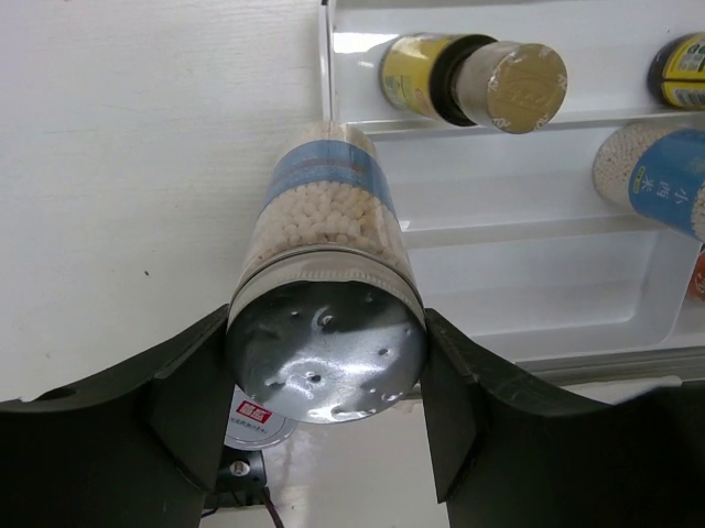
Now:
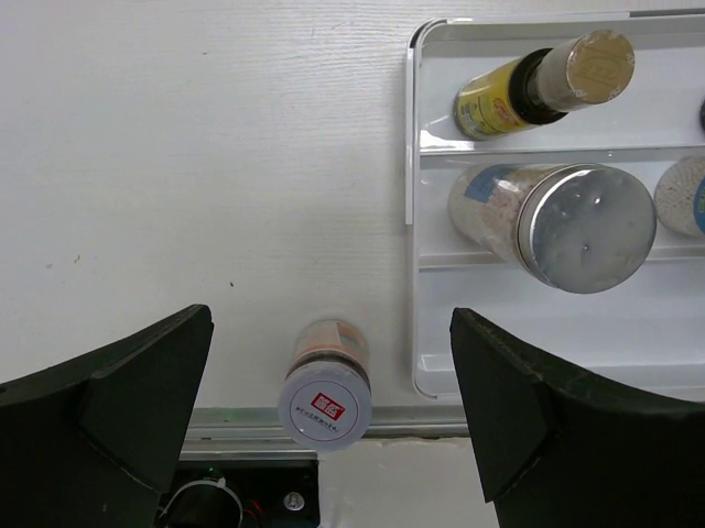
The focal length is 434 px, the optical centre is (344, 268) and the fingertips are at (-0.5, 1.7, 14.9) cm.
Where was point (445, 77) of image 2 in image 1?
[368, 33]
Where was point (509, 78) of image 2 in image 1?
[430, 71]
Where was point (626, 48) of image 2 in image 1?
[558, 68]
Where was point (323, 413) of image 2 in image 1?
[249, 418]
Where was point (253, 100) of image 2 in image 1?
[142, 63]
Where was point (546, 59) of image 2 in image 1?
[469, 66]
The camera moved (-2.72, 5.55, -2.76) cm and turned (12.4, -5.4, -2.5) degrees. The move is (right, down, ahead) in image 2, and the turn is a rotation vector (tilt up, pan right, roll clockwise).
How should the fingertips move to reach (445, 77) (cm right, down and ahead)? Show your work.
In image 1: (368, 33)
Lens distortion: small
With the camera's turn undone = (368, 33) rotated by (-12.4, 5.4, 2.5) degrees = (413, 144)
Disparity in y = 144 - 77 = 67 px
Pixels from centre = 144 - 268 = -124 px
Depth = (focal length * move down - pixels from centre * move ahead) / disparity = (434 * 5.55 - (-124) * (-2.76)) / 67 = (2408.7 - 342.24) / 67 = 2066.46 / 67 = 30.8 cm
Right of the camera = (x - centre x) * depth / focal length = (445 - 344) * 30.8 / 434 = 7.2 cm
Down from the camera = (y - centre y) * depth / focal length = (77 - 268) * 30.8 / 434 = -13.6 cm
Offset = (right, down, depth) - fingertips = (7.2, -13.6, 30.8) - (-0.5, 1.7, 14.9) = (7.7, -15.3, 15.9) cm
Is that point where the fingertips would close? no
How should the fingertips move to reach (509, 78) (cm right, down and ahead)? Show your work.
In image 1: (430, 71)
Lens distortion: small
With the camera's turn undone = (430, 71) rotated by (-12.4, 5.4, 2.5) degrees = (472, 177)
Disparity in y = 177 - 78 = 99 px
Pixels from centre = 177 - 268 = -91 px
Depth = (focal length * move down - pixels from centre * move ahead) / disparity = (434 * 5.55 - (-91) * (-2.76)) / 99 = (2408.7 - 251.16) / 99 = 2157.54 / 99 = 21.8 cm
Right of the camera = (x - centre x) * depth / focal length = (509 - 344) * 21.8 / 434 = 8.3 cm
Down from the camera = (y - centre y) * depth / focal length = (78 - 268) * 21.8 / 434 = -9.5 cm
Offset = (right, down, depth) - fingertips = (8.3, -9.5, 21.8) - (-0.5, 1.7, 14.9) = (8.8, -11.2, 6.9) cm
Is that point where the fingertips would close? no
